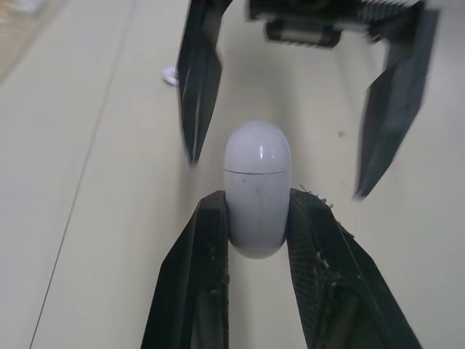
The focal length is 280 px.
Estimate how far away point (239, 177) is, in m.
0.080
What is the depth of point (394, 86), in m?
0.104
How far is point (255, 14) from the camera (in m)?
0.126
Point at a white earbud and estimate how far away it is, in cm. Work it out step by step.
Location: (257, 153)
Edge pixels: (257, 121), (257, 257)
Size in pixels = 257 - 121 = 136 px
Real size ~ 4.1 cm
Depth = focal length * real size / size in pixels = 280 * 4.1 / 136 = 8.4 cm
